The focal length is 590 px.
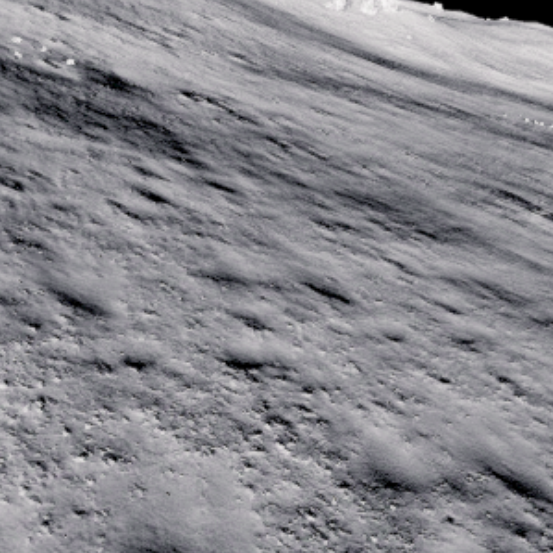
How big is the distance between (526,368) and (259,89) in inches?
697

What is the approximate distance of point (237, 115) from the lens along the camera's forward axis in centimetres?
1909

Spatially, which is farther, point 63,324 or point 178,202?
point 178,202

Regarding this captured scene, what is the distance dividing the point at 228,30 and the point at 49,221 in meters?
31.0

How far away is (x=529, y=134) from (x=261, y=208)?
1077 inches

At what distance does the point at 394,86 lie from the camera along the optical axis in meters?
36.9

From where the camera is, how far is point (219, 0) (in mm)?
48901

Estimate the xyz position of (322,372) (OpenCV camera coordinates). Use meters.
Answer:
(0.60, 1.24, 7.85)

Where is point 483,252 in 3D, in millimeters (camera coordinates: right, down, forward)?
(4797, -592, 13941)

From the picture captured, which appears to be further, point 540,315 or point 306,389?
point 540,315

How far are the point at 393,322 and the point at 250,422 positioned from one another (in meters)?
3.81

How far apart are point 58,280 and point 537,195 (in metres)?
17.9

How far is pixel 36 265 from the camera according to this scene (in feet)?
26.5

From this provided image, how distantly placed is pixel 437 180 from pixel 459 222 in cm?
371

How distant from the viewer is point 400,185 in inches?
670

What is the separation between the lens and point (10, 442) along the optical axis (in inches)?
214

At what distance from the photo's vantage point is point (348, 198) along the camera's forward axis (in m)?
14.7

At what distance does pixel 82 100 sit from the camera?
15632 mm

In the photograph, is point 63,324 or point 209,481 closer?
point 209,481

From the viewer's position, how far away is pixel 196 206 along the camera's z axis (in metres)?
11.5

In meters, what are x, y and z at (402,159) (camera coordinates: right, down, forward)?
(4.20, -3.96, 19.91)

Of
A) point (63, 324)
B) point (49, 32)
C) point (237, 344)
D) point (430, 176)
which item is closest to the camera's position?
point (63, 324)

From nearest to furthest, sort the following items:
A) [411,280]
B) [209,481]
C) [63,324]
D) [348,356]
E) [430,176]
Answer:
[209,481], [63,324], [348,356], [411,280], [430,176]
